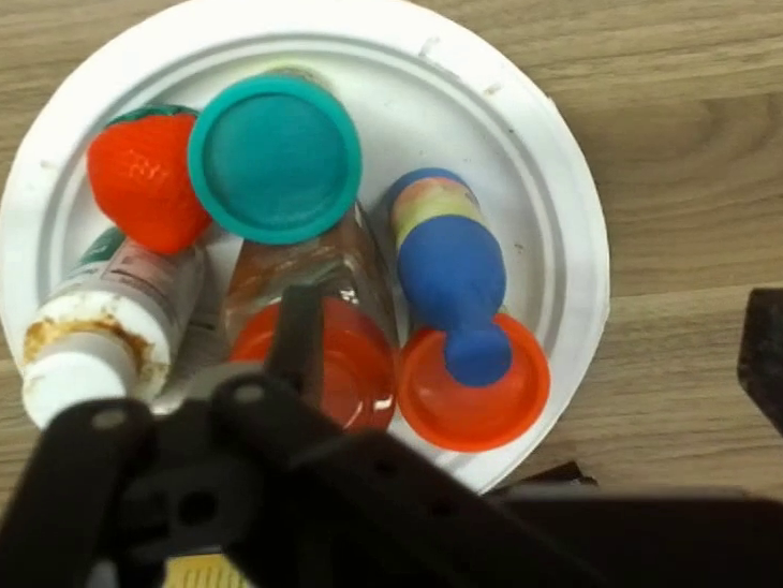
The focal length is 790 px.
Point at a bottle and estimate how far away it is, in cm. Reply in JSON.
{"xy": [105, 334], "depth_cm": 21.5}
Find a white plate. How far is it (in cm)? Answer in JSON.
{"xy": [448, 108], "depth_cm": 27.8}
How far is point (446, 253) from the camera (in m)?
0.237
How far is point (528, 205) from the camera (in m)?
0.286
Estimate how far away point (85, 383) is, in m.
0.203
